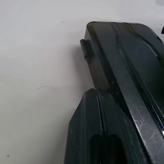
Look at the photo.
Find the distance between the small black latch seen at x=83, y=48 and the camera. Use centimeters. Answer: 13.5 cm
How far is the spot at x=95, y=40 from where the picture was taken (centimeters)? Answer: 12.5 cm
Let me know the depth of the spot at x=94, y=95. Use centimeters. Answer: 8.5 cm
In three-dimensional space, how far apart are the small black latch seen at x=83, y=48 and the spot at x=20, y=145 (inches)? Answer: 3.9 in
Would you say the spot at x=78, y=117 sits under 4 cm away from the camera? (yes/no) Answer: No
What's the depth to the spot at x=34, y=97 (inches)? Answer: 4.2 in
